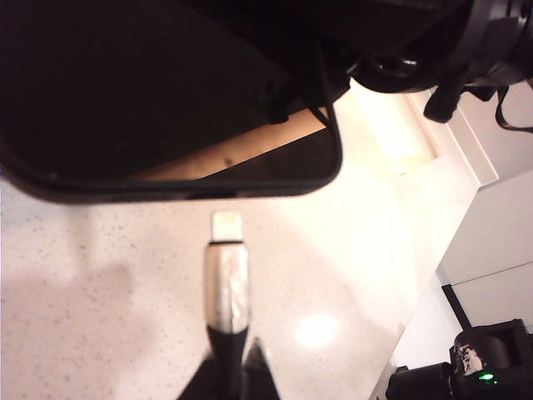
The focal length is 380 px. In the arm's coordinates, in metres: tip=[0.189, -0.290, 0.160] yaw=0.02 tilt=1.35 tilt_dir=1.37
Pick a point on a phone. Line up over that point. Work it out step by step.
Phone: pixel (167, 100)
Going straight down, the gripper lands: below the picture
Offset right in the picture ≈ -0.045 m
Offset up in the picture ≈ 0.035 m
Picture right, in the arm's axes = (cos(yaw), sin(yaw)) = (cos(0.02), sin(0.02)) = (1.000, 0.020)
Picture up, in the arm's axes = (-sin(yaw), cos(yaw)) = (-0.020, 1.000)
Move = offset right * picture right + offset up * picture up = -0.045 * (1.000, 0.020) + 0.035 * (-0.020, 1.000) = (-0.046, 0.034) m
New position = tip + move = (0.189, -0.290) + (-0.046, 0.034) = (0.143, -0.256) m
Length of the move = sqrt((-0.046)^2 + 0.034^2) = 0.057 m
Already lined up (within 0.02 m)? 0.057 >= 0.02, so no
